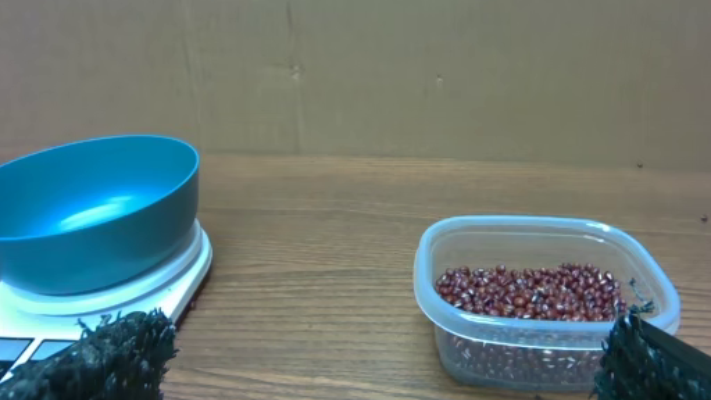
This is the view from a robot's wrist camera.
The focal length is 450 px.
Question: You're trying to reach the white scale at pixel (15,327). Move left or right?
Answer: Compared with the jaws, the white scale at pixel (15,327) is off to the left.

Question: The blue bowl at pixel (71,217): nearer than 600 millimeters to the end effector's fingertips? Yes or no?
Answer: yes

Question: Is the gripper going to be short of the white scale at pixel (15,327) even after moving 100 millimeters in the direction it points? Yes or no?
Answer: yes

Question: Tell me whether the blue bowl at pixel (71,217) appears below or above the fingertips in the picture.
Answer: In the picture, the blue bowl at pixel (71,217) is above the fingertips.

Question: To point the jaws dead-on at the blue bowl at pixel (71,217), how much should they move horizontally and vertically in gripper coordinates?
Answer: The in-plane displacement from the gripper axis to the blue bowl at pixel (71,217) amounts to 286 millimeters to the left and 131 millimeters down.

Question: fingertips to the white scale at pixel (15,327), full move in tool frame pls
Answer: The hand-frame displacement from the fingertips to the white scale at pixel (15,327) is 264 millimeters to the left, 158 millimeters down and 166 millimeters forward.

